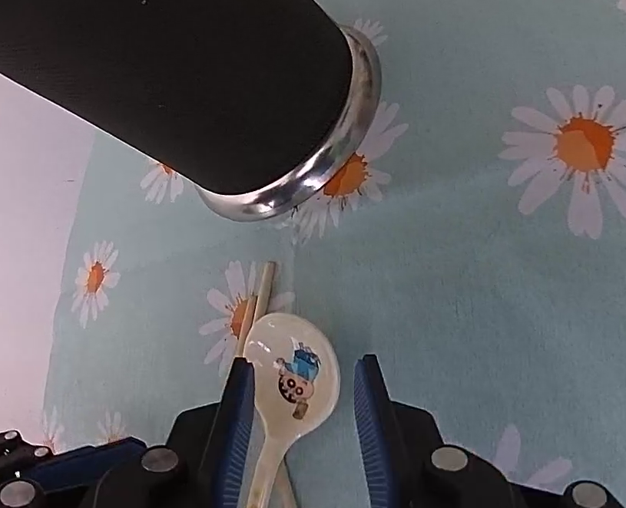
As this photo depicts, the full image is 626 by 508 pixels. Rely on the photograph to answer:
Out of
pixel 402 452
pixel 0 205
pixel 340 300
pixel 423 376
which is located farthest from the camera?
pixel 0 205

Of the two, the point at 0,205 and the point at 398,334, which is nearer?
the point at 398,334

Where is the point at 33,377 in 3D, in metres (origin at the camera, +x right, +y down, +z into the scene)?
(-0.860, 0.381, 1.238)

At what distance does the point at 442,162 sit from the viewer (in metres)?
0.175

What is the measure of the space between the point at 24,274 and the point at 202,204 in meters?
1.321

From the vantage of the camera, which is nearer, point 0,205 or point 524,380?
point 524,380

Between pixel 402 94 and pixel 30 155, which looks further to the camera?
pixel 30 155

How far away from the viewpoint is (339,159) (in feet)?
0.665

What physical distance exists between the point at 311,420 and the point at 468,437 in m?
0.057

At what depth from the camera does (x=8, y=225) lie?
1244mm

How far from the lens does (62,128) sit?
144.2 centimetres

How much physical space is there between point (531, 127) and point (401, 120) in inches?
2.25

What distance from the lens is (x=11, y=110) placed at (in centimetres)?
126.8

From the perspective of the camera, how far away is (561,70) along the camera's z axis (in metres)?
0.155

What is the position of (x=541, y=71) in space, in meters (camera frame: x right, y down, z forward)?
(0.090, -0.072, 0.161)

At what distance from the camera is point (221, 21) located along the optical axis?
5.72 inches

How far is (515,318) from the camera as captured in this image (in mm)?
141

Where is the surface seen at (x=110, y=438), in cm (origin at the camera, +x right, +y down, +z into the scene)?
(-11.5, 10.5, 23.7)

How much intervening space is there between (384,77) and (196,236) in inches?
4.95

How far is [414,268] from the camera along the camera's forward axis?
168mm

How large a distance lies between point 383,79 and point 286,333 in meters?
0.122

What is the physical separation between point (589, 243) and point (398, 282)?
0.070m

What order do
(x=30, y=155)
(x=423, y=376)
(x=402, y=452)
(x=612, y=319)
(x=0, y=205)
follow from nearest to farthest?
1. (x=402, y=452)
2. (x=612, y=319)
3. (x=423, y=376)
4. (x=0, y=205)
5. (x=30, y=155)
